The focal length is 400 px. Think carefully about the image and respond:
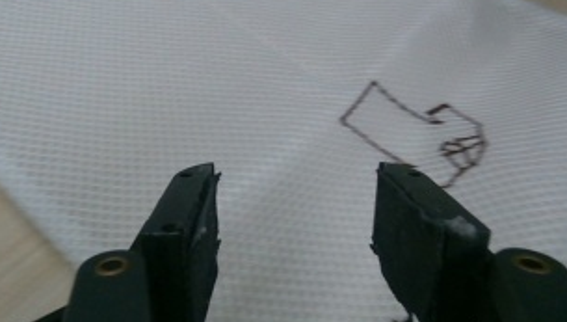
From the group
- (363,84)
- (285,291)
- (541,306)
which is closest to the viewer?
(541,306)

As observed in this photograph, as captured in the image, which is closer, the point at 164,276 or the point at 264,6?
the point at 164,276

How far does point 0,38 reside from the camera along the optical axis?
0.199 meters

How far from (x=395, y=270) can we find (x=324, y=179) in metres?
0.091

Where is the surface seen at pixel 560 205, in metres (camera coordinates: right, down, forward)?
(0.124, 0.020, 0.184)

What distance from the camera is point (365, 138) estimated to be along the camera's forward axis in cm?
19.2

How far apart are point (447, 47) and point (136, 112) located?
0.568 ft

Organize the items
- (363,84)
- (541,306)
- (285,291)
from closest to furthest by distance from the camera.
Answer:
1. (541,306)
2. (285,291)
3. (363,84)

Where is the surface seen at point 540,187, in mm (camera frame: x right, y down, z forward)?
(117, 12, 188)

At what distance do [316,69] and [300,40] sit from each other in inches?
0.94

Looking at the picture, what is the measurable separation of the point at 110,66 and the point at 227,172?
85 mm

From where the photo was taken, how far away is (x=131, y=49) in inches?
8.09

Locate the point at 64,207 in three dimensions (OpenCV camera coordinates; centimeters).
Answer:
(-8.6, 1.8, 15.5)

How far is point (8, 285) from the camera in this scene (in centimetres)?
13.6

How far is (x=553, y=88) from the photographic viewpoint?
0.223 meters

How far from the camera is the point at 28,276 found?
139 millimetres

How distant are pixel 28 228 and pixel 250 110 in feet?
0.342

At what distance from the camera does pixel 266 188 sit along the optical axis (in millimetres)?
170

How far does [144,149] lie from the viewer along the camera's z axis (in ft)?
0.568

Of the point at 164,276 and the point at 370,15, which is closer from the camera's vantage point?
the point at 164,276

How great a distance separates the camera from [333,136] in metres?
0.190

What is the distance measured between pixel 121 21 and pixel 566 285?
8.77 inches
